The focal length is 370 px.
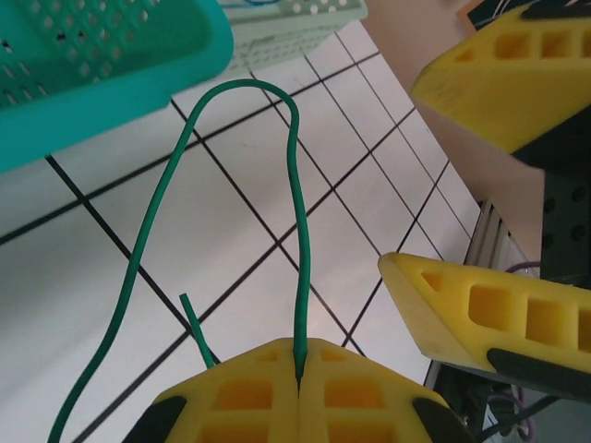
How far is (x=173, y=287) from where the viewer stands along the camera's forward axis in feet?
0.75

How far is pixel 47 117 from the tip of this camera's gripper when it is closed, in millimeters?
104

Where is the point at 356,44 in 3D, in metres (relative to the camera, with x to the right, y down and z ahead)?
(0.089, -0.251, 0.510)

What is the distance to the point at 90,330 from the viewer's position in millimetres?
191

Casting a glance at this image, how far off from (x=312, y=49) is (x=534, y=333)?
384 mm

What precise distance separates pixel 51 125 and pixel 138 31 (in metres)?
0.11

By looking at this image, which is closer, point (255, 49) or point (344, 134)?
point (255, 49)

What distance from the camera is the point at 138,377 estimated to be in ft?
0.65

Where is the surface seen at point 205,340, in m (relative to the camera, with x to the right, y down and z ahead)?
(-0.055, 0.073, 0.228)

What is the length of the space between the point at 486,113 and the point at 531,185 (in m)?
0.56

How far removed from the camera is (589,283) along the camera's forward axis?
0.13 metres

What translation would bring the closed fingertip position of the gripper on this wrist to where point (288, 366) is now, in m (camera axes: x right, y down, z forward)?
(-0.002, -0.005, -0.019)

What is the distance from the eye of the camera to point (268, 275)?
27.7 cm

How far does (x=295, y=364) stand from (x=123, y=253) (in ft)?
0.57

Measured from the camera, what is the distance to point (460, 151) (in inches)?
24.22

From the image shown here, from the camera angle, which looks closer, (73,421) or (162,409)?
(162,409)

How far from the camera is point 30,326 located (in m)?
0.18

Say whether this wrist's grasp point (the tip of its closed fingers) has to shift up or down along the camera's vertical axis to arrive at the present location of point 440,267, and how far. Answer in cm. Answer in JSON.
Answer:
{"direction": "up", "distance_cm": 2.2}

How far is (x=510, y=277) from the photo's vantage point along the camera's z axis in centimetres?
9.4

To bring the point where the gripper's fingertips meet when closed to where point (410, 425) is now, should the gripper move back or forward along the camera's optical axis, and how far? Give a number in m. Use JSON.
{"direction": "back", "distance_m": 0.037}

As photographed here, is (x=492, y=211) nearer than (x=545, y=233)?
No

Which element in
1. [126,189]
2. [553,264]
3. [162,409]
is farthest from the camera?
[126,189]

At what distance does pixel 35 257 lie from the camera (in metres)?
0.19

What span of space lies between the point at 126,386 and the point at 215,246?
101mm

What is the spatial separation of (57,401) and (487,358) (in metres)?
0.19

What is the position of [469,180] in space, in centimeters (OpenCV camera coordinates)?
(30.5, -7.5, 63.1)

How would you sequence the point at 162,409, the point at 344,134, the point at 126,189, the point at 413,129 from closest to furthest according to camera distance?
the point at 162,409, the point at 126,189, the point at 344,134, the point at 413,129
